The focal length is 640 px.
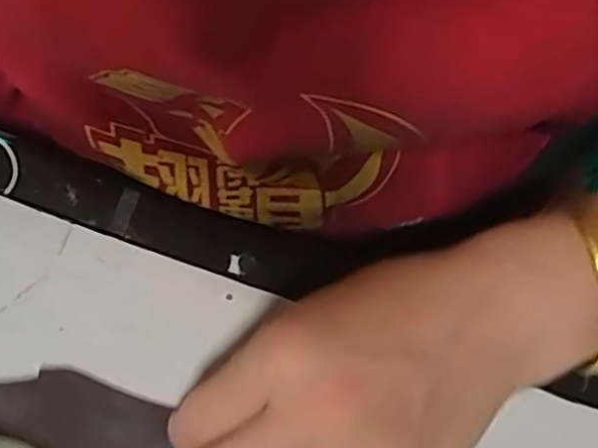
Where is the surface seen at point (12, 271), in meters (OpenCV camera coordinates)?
(-0.129, 0.021, 0.270)

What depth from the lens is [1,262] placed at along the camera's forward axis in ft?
0.89

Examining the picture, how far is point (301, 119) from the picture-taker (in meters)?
0.21

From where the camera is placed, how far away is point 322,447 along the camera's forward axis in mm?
196

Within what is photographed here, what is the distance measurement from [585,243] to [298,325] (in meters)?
0.10

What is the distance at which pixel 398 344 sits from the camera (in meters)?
0.21

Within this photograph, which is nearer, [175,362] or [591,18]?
[591,18]

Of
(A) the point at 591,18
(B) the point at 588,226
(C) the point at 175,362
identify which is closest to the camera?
(A) the point at 591,18

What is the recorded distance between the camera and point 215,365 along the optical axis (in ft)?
0.88

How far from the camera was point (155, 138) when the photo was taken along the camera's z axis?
0.902 feet

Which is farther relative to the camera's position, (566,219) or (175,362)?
(175,362)

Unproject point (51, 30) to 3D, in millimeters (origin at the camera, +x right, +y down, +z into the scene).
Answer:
(-78, -59, 201)

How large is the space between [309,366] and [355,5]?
0.330 ft

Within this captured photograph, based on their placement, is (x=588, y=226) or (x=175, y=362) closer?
(x=588, y=226)

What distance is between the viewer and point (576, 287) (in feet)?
0.74

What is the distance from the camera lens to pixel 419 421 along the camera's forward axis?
7.99 inches

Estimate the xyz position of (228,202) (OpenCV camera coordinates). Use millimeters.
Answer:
(-34, -8, 296)

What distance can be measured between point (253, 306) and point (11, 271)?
110mm

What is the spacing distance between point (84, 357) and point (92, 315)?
0.063 feet

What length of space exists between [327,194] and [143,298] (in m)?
0.09

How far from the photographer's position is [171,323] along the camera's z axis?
0.27 metres

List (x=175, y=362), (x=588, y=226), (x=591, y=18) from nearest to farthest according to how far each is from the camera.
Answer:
1. (x=591, y=18)
2. (x=588, y=226)
3. (x=175, y=362)

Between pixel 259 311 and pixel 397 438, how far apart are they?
99 millimetres
